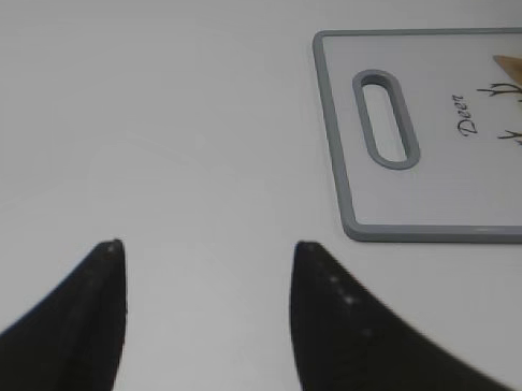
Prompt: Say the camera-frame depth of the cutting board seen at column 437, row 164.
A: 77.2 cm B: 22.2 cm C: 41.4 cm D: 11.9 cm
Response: C

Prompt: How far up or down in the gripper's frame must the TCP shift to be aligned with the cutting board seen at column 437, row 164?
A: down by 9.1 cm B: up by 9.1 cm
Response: A

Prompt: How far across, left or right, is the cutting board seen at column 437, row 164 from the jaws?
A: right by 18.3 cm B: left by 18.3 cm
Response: A

